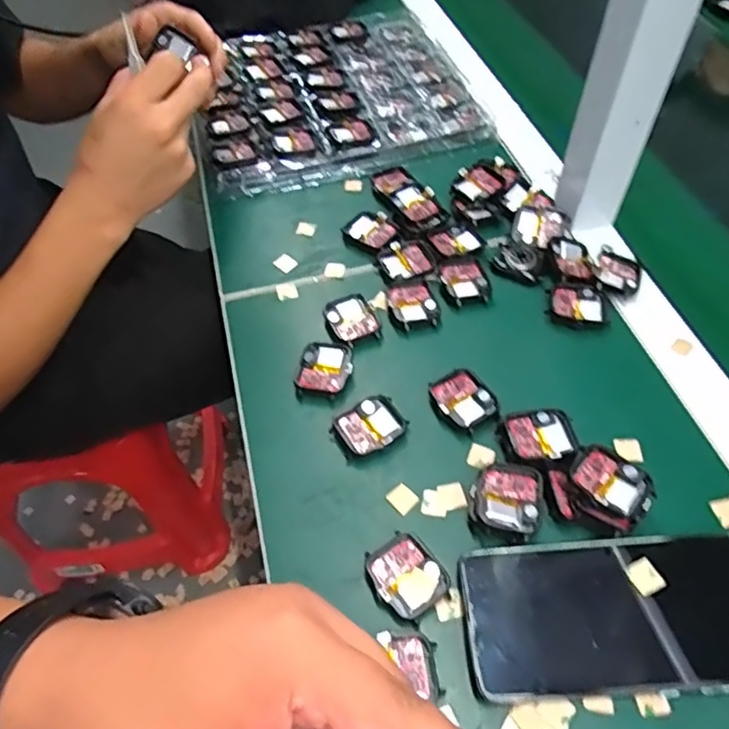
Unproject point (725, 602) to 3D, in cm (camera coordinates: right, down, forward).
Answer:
(19.6, 12.9, 32.7)

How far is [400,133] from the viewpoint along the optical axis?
0.595m

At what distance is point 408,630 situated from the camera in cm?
33.0

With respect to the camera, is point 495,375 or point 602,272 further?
point 602,272

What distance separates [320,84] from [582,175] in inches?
11.85

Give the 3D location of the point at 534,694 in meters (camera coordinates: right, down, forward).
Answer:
(0.088, 0.170, 0.311)

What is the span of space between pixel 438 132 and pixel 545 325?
0.257 meters

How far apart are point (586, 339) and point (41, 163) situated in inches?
25.62

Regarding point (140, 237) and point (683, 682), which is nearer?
point (683, 682)

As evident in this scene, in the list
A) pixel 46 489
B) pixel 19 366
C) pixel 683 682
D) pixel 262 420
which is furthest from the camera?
pixel 46 489

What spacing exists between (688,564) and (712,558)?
14 mm

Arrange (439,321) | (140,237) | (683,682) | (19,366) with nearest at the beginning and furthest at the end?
(683,682)
(439,321)
(19,366)
(140,237)

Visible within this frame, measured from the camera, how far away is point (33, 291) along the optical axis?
484 mm

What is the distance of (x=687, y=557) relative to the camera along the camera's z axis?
341mm

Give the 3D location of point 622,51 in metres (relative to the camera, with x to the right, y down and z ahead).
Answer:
(0.173, -0.210, 0.403)

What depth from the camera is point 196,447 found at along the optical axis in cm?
120.0

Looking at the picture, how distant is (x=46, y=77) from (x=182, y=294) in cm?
28.6

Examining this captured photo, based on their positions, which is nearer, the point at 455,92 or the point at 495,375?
the point at 495,375

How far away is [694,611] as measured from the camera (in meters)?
0.323

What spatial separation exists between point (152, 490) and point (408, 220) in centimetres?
61.2

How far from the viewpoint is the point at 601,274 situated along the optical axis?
0.478m

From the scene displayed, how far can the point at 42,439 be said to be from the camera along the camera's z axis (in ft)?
2.129

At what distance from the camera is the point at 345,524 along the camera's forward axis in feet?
1.203
